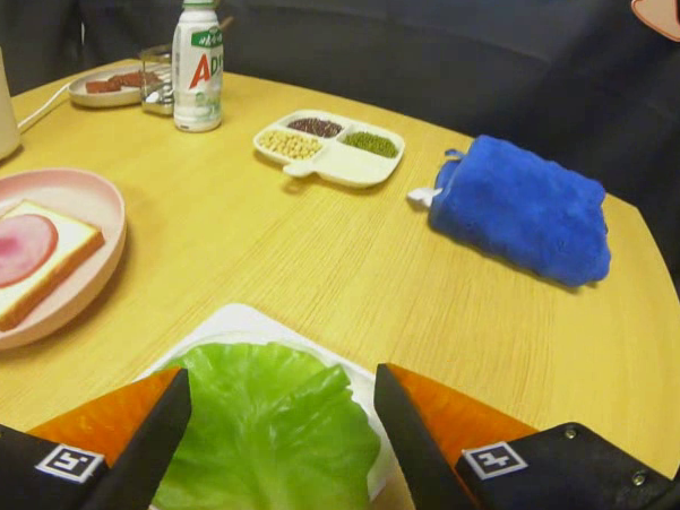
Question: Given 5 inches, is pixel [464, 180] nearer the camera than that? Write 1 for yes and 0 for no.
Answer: 0

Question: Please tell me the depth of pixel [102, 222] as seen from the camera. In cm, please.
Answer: 24.7 centimeters from the camera.

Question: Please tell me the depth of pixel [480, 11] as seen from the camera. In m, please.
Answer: It's 0.485 meters away.

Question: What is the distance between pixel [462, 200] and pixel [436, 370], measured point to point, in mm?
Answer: Roughly 162 millimeters.

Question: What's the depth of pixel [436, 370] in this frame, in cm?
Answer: About 21.6 centimeters from the camera.

